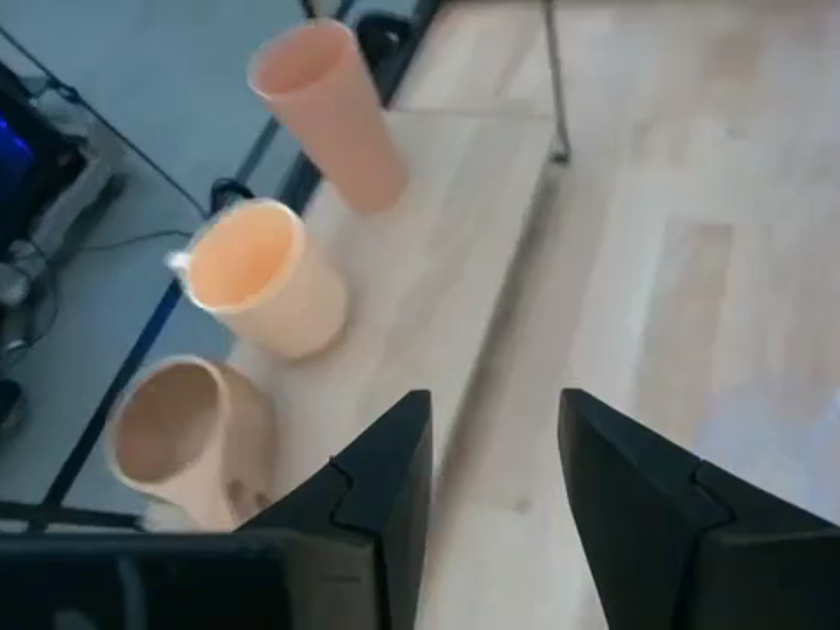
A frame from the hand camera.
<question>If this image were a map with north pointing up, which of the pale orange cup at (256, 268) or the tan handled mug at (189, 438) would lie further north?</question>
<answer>The pale orange cup.</answer>
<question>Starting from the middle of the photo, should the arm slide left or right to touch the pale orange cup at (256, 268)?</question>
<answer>Left.</answer>
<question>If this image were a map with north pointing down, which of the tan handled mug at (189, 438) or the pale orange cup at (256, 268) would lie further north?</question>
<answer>The tan handled mug.</answer>
